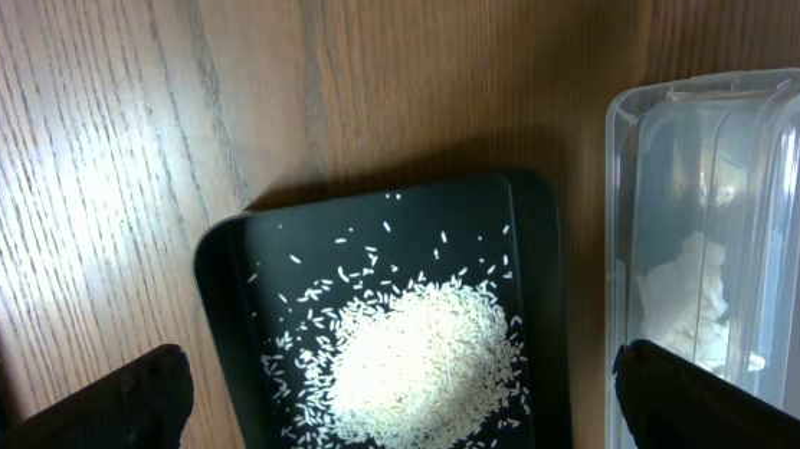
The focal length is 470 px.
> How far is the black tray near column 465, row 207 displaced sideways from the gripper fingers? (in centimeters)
To be in line with the black tray near column 465, row 207, the fingertips should slide 3.9 centimeters to the right.
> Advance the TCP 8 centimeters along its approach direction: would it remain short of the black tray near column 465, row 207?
Yes
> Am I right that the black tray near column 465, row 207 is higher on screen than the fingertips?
Yes.
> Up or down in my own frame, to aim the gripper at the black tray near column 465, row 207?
To aim directly at the black tray near column 465, row 207, the end effector must shift, in its own frame, down.
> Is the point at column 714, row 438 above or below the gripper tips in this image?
In the image, the point at column 714, row 438 is below the gripper tips.
